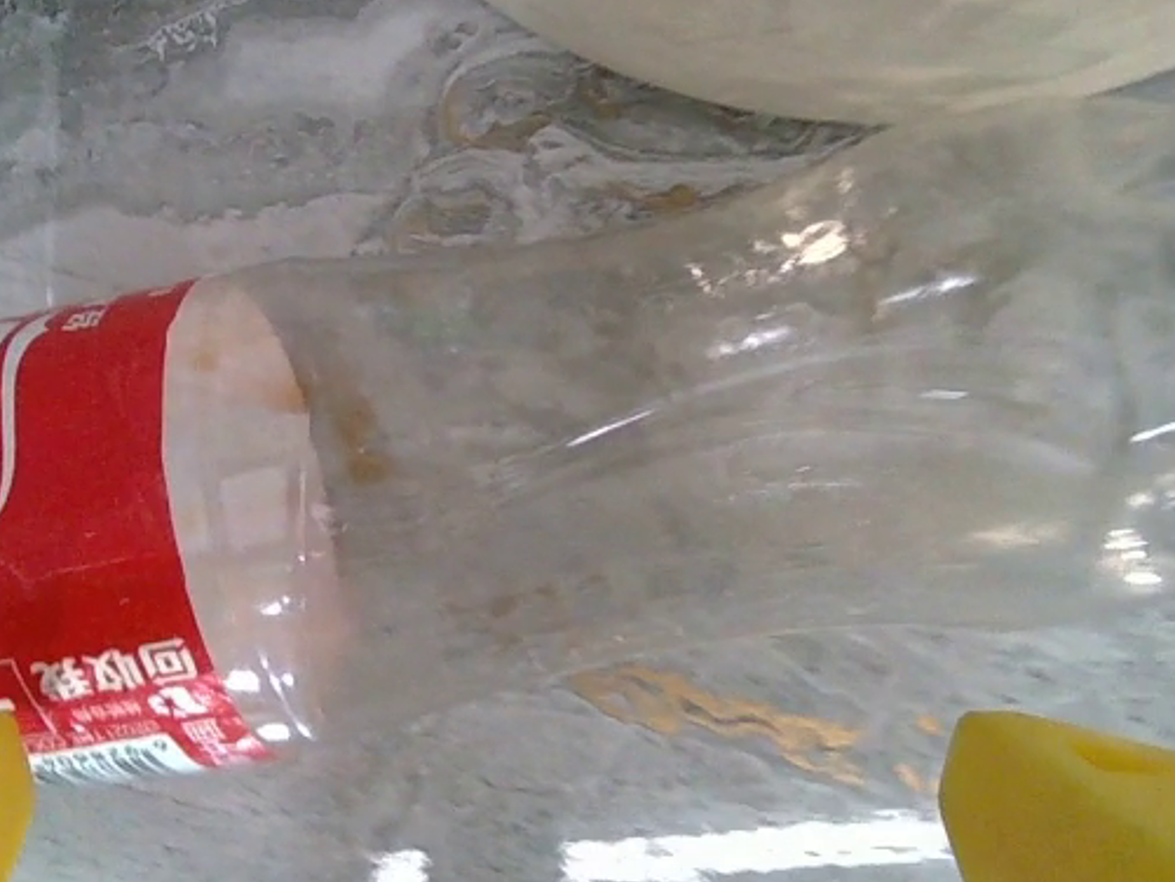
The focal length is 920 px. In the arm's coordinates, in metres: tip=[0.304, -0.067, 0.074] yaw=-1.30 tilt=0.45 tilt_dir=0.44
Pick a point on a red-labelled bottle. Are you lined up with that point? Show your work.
Red-labelled bottle: at (409, 489)
Going straight down, the gripper lands at: (510, 629)
Offset right in the picture ~ -0.016 m
Offset up in the picture ~ 0.023 m
Picture right, in the arm's axes = (cos(yaw), sin(yaw)) = (cos(-1.30), sin(-1.30)) = (0.267, -0.964)
Picture up, in the arm's axes = (-sin(yaw), cos(yaw)) = (0.964, 0.267)
Move = offset right * picture right + offset up * picture up = -0.016 * (0.267, -0.964) + 0.023 * (0.964, 0.267) = (0.018, 0.022) m
Target = tip + move = (0.304, -0.067) + (0.018, 0.022) = (0.322, -0.045) m
Distance to move = sqrt(0.018**2 + 0.022**2) = 0.028 m
Lined up (within 0.02 m)? 0.028 >= 0.02, so no
